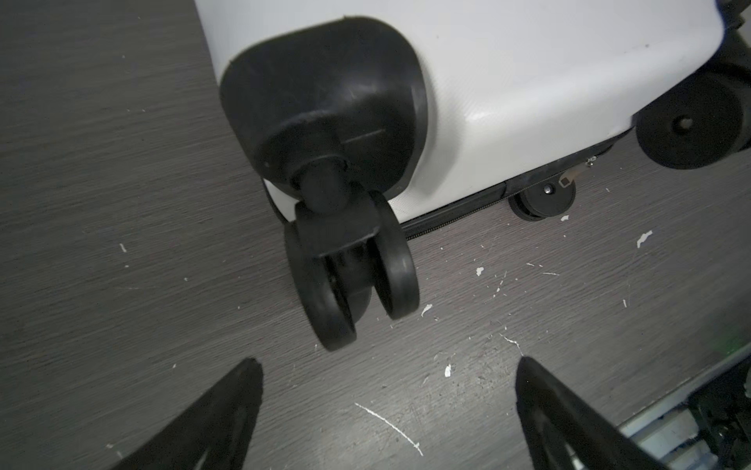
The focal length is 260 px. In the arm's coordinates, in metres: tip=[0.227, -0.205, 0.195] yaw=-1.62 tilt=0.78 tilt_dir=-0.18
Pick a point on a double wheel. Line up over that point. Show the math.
Double wheel: pixel (340, 307)
Spot straight below the gripper: (356, 337)
Offset right in the picture: about -0.015 m
Offset up in the picture: about 0.022 m
Picture right, in the arm's axes = (cos(yaw), sin(yaw)) = (cos(-1.62), sin(-1.62)) = (-0.049, -0.999)
Picture up, in the arm's axes = (-sin(yaw), cos(yaw)) = (0.999, -0.049)
Move = offset right * picture right + offset up * picture up = -0.015 * (-0.049, -0.999) + 0.022 * (0.999, -0.049) = (0.023, 0.014) m
Target = tip + move = (0.227, -0.205) + (0.023, 0.014) = (0.250, -0.191) m
Length of the move = sqrt(0.023^2 + 0.014^2) = 0.027 m
Lined up before moving (within 0.02 m)? 0.027 >= 0.02, so no
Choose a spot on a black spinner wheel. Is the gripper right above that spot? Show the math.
Black spinner wheel: pixel (394, 275)
Spot straight below the gripper: (356, 337)
Offset right in the picture: about 0.004 m
Offset up in the picture: about 0.032 m
Picture right, in the arm's axes = (cos(yaw), sin(yaw)) = (cos(-1.62), sin(-1.62)) = (-0.049, -0.999)
Picture up, in the arm's axes = (-sin(yaw), cos(yaw)) = (0.999, -0.049)
Move = offset right * picture right + offset up * picture up = 0.004 * (-0.049, -0.999) + 0.032 * (0.999, -0.049) = (0.032, -0.006) m
Target = tip + move = (0.227, -0.205) + (0.032, -0.006) = (0.259, -0.211) m
Length of the move = sqrt(0.032^2 + (-0.006)^2) = 0.033 m
Lined up (within 0.02 m)? 0.033 >= 0.02, so no
